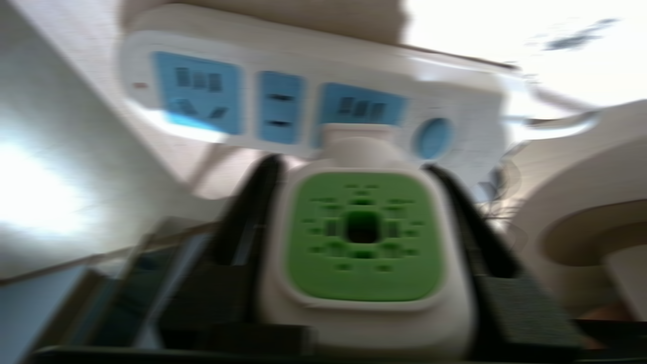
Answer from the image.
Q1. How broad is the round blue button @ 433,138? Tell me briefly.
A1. It measures about 0.8 inches.

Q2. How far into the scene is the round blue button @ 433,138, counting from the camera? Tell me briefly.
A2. That's 5.9 inches.

